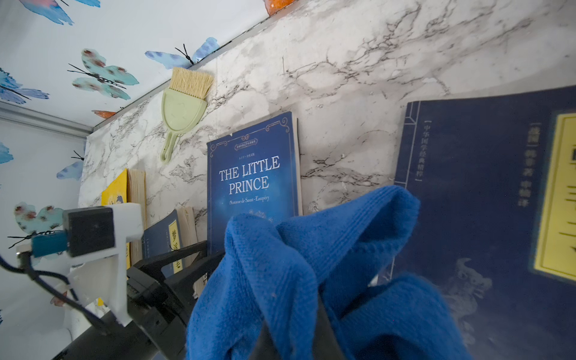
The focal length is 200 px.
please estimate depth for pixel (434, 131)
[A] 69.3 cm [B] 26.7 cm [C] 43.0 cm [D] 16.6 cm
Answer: D
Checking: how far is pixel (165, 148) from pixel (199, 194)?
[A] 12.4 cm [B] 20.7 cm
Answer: A
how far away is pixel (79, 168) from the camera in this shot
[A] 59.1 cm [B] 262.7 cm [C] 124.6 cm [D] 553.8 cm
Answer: A
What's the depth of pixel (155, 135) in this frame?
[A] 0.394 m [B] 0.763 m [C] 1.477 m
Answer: A
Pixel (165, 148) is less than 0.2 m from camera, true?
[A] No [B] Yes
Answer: A
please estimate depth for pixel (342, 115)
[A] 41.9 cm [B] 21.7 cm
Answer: B
